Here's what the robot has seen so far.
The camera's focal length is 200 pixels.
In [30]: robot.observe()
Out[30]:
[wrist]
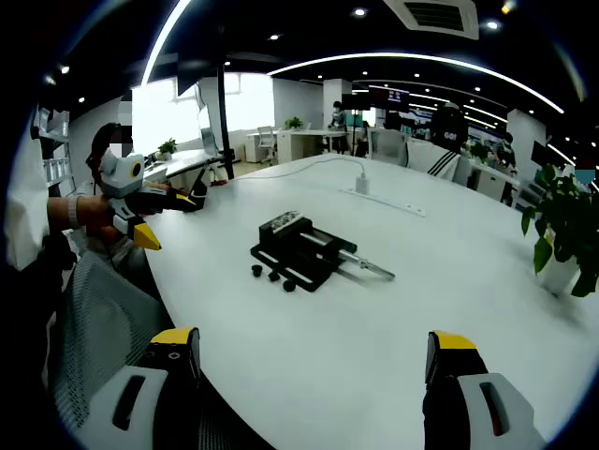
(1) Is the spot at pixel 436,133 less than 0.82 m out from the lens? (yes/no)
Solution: no
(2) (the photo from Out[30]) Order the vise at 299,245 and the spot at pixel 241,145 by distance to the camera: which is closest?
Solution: the vise at 299,245
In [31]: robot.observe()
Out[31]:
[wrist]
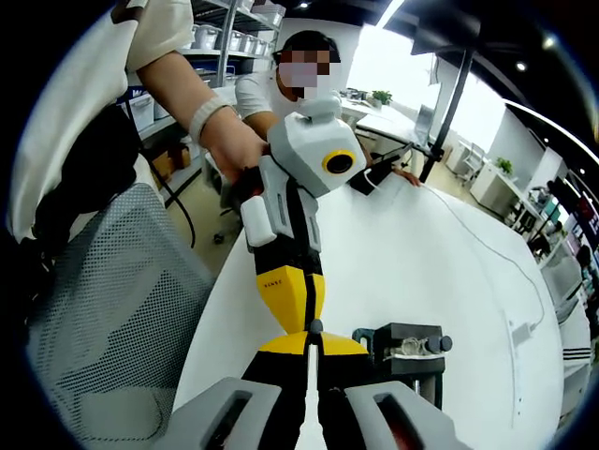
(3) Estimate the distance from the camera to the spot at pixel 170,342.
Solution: 0.17 m
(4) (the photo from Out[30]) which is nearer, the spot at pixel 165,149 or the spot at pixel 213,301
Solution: the spot at pixel 213,301
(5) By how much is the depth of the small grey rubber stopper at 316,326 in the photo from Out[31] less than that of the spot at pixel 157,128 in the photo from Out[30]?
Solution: 2.60 m
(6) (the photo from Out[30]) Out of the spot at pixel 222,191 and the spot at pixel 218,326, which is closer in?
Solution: the spot at pixel 218,326
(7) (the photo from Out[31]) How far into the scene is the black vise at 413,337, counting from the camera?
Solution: 0.18 m
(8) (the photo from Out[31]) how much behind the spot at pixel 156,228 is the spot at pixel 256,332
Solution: 0.04 m
